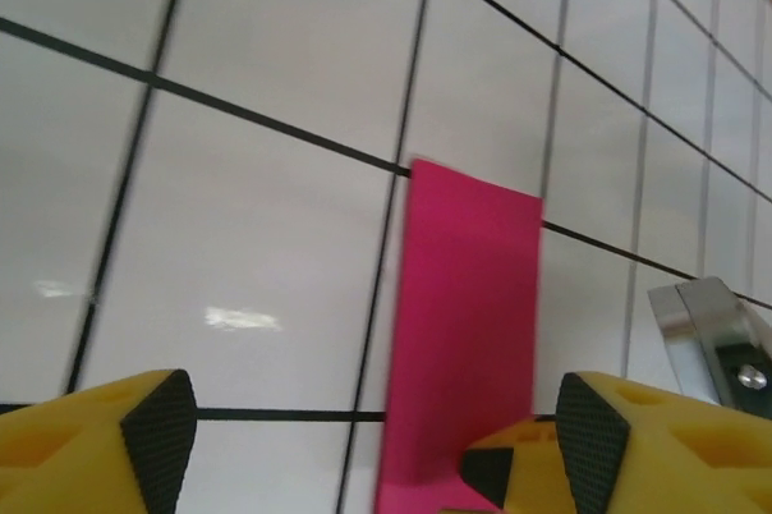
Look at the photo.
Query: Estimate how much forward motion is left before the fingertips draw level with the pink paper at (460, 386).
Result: 10.1cm
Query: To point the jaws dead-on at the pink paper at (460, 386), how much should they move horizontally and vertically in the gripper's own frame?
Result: right 4.0cm and down 10.1cm
